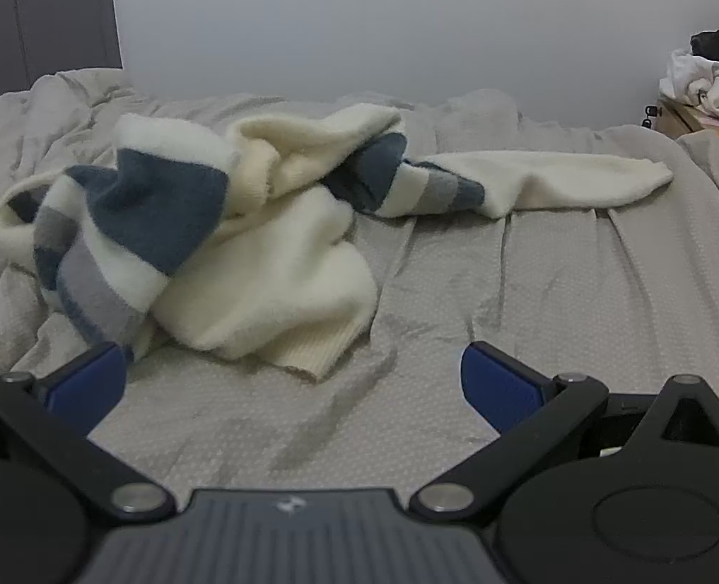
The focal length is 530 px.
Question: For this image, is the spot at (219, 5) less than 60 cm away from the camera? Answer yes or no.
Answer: no

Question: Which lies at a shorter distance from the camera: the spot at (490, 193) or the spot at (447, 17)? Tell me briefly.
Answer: The spot at (490, 193), by the look of it.

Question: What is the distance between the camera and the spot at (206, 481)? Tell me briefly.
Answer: 29.9 cm, roughly.

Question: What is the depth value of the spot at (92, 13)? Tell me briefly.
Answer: I'd say 140.0 cm.

